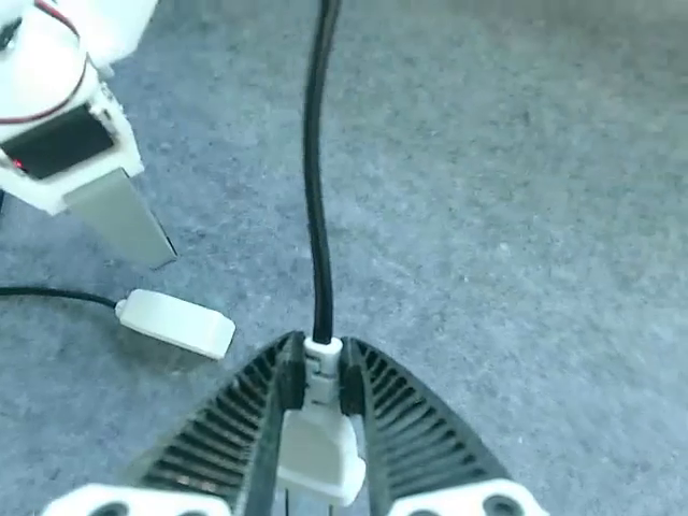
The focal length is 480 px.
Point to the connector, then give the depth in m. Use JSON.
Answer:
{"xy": [177, 324], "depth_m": 0.224}

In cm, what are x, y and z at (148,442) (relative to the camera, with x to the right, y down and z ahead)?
(-10.0, 8.9, 23.5)

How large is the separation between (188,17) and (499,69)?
213 mm

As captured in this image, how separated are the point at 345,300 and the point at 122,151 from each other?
0.14 metres

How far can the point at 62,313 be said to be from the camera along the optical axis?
254mm

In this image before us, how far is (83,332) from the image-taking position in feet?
0.82

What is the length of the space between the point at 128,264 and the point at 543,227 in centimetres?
23.8

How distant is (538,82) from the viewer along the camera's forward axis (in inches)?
12.97

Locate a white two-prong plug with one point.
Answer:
(314,442)

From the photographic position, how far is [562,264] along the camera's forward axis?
28.2 centimetres

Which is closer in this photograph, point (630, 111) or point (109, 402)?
point (109, 402)

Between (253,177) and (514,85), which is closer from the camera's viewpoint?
(253,177)

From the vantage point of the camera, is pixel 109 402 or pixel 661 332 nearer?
pixel 109 402

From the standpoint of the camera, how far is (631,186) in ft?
1.00

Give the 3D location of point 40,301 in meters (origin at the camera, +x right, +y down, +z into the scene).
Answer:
(-0.166, 0.023, 0.255)

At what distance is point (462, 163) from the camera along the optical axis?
0.991ft

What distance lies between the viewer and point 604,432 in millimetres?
250

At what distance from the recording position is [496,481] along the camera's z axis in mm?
78

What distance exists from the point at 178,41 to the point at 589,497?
1.175ft
